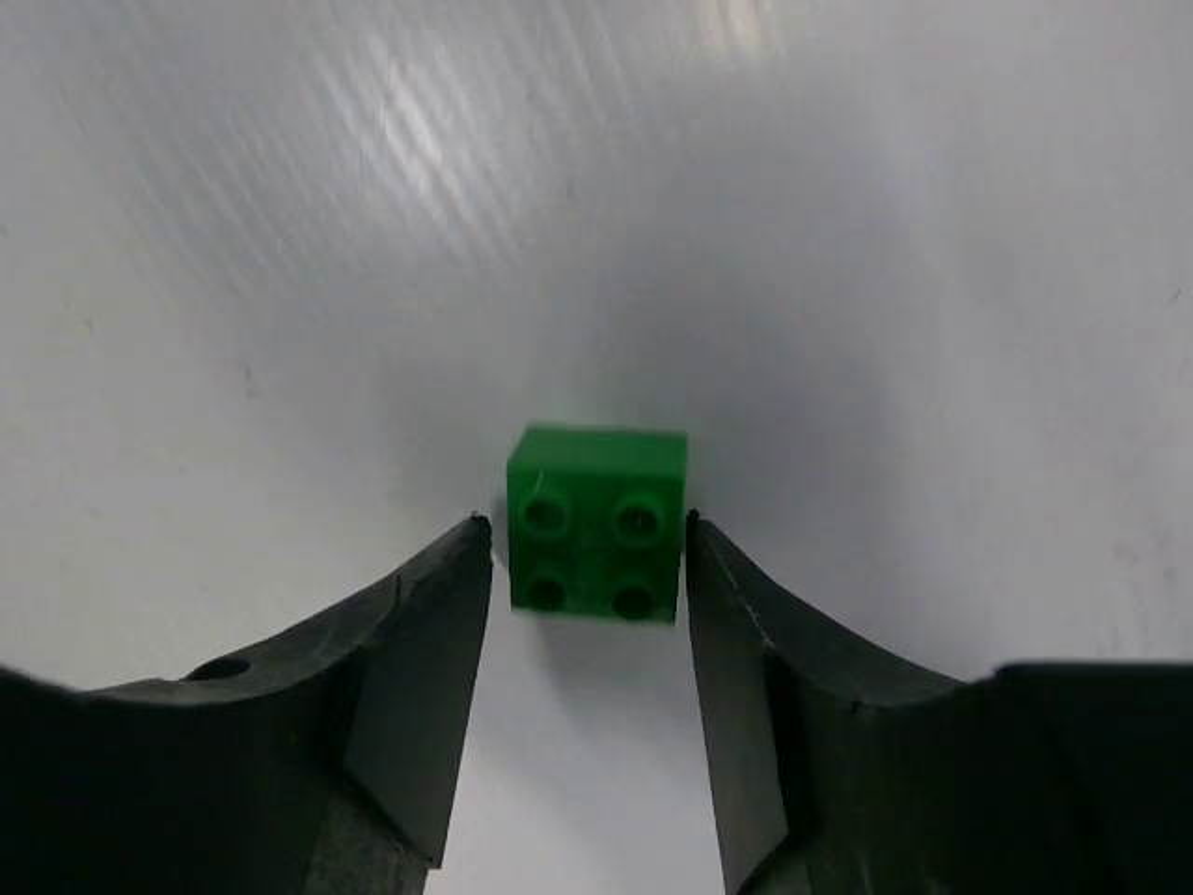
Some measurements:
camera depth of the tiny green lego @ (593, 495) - 13 cm
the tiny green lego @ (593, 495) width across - 3 cm
